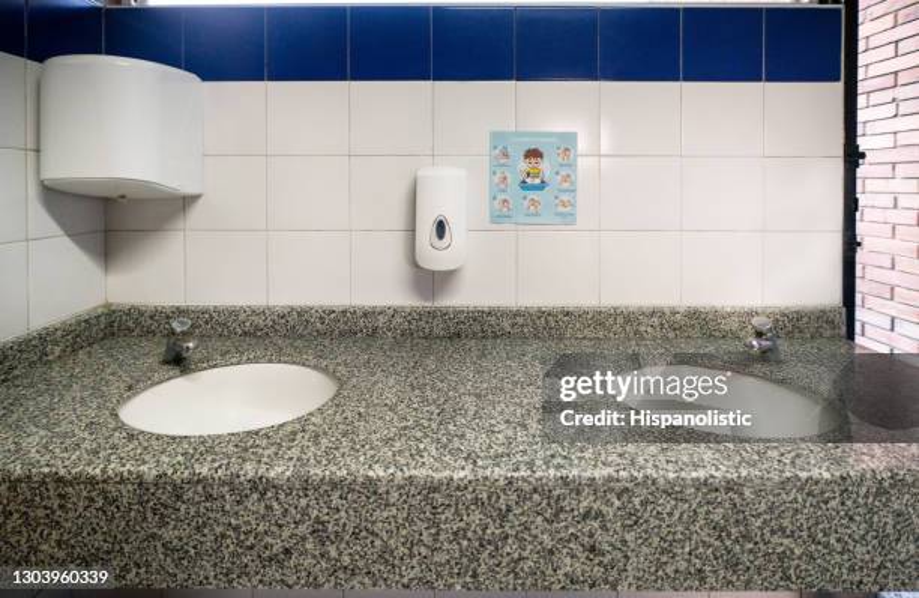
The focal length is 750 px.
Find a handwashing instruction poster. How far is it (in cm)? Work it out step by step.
Position in the image: (533, 178)
Opposite edges: (532, 132), (533, 223)
Size in the image = √((533 - 532)² + (223 - 132)²) = 91 px
Physical size ≈ 21.4 cm
Depth = focal length · physical size / size in the image = 750 · 21.4 / 91 = 176.4 cm
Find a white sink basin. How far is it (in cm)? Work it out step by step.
Position in the image: (228, 400)
Opposite edges: (119, 415), (337, 385)
Size in the image = √((337 - 119)² + (415 - 385)²) = 220 px
Physical size ≈ 45.3 cm
Depth = focal length · physical size / size in the image = 750 · 45.3 / 220 = 154.4 cm
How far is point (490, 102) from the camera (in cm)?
177.5
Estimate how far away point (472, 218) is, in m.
1.790
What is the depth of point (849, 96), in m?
1.760
